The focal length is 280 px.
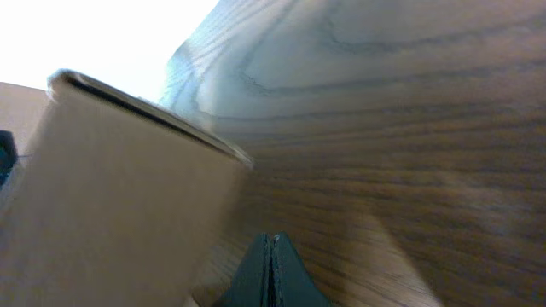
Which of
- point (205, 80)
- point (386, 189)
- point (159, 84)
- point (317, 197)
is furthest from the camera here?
point (159, 84)

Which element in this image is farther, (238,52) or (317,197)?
(238,52)

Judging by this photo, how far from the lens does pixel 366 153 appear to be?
11.6 centimetres

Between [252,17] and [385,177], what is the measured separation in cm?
17.3

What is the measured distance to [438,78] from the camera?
0.095 m

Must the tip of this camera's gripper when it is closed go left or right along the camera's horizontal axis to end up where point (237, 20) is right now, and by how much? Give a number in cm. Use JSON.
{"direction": "left", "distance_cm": 2.9}

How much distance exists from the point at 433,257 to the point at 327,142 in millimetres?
65

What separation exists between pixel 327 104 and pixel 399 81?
0.039 meters

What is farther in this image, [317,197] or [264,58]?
[264,58]

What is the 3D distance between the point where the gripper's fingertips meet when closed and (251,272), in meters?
0.031

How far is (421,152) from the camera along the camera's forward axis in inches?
3.84

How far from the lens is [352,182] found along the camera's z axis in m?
0.120

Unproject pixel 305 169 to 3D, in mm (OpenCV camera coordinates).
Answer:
(19, 9, 146)

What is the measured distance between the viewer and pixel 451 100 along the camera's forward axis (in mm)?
91

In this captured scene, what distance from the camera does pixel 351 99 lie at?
0.415 ft

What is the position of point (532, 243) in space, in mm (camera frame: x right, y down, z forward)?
(68, 24, 71)

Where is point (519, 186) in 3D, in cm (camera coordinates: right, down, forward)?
(6.8, 0.9, 7.4)

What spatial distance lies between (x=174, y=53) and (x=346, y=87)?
0.373 m

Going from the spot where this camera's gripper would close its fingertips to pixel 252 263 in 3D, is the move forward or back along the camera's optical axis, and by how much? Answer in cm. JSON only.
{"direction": "back", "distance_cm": 2.5}

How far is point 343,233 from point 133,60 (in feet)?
1.649

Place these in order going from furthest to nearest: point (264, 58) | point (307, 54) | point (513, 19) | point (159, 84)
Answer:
point (159, 84), point (264, 58), point (307, 54), point (513, 19)

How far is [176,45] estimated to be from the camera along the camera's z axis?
421 mm

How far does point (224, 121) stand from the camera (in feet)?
0.784

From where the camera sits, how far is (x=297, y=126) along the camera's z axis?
156mm

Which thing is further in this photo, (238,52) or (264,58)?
(238,52)

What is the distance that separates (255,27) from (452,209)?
18.4 cm

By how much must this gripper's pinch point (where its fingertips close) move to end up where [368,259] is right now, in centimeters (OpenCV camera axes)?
(3.9, 0.8, 1.4)
